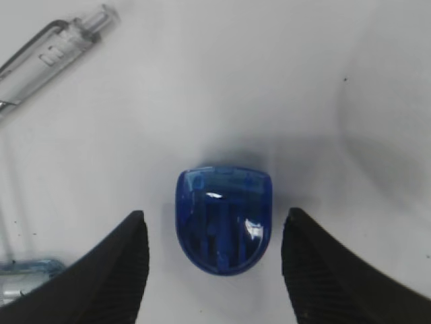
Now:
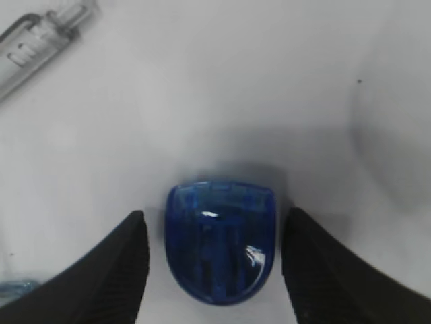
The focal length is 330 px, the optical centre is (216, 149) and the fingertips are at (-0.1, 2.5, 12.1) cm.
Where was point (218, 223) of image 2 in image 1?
[222, 203]
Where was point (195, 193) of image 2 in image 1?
[202, 176]
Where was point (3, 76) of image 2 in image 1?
[33, 74]
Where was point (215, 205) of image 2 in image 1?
[220, 187]
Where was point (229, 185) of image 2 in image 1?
[231, 170]
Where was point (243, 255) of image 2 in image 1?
[244, 230]
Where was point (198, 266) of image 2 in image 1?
[204, 241]
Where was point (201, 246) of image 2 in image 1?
[206, 222]
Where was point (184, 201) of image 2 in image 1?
[192, 183]
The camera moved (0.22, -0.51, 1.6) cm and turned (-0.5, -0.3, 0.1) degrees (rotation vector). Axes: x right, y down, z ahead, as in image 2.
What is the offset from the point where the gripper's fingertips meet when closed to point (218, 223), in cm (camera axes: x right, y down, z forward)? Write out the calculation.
Same point in image 1: (222, 203)
Lens distortion: small
Without the rotation = (222, 203) rotated by (0.5, 0.3, -0.1) degrees = (224, 200)
Disparity in y = 200 − 223 = -23 px
Pixels from centre = 200 − 149 = 51 px
Depth = (focal length × move down − pixels from centre × move ahead) ÷ disparity = (330 × (-0.51) − 51 × 1.6) ÷ (-23) = (-168.3 − 81.6) ÷ (-23) = -249.9 ÷ (-23) = 10.9 cm
Right of the camera = (x − centre x) × depth ÷ focal length = (218 − 216) × 10.9 ÷ 330 = 0.1 cm
Down from the camera = (y − centre y) × depth ÷ focal length = (223 − 149) × 10.9 ÷ 330 = 2.4 cm
From the fingertips = (right, down, depth) − fingertips = (0.1, 2.4, 10.9) − (-0.1, 2.5, 12.1) = (0.2, -0.1, -1.2) cm
Between the fingers? yes
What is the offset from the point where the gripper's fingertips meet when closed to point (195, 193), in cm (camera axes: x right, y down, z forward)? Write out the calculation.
Same point in image 1: (202, 176)
Lens distortion: small
Without the rotation = (202, 176) rotated by (0.5, 0.3, -0.1) degrees = (204, 173)
Disparity in y = 173 − 193 = -20 px
Pixels from centre = 173 − 149 = 24 px
Depth = (focal length × move down − pixels from centre × move ahead) ÷ disparity = (330 × (-0.51) − 24 × 1.6) ÷ (-20) = (-168.3 − 38.4) ÷ (-20) = -206.7 ÷ (-20) = 10.3 cm
Right of the camera = (x − centre x) × depth ÷ focal length = (195 − 216) × 10.3 ÷ 330 = -0.7 cm
Down from the camera = (y − centre y) × depth ÷ focal length = (193 − 149) × 10.3 ÷ 330 = 1.4 cm
From the fingertips = (right, down, depth) − fingertips = (-0.7, 1.4, 10.3) − (-0.1, 2.5, 12.1) = (-0.6, -1.1, -1.8) cm
Between the fingers? no
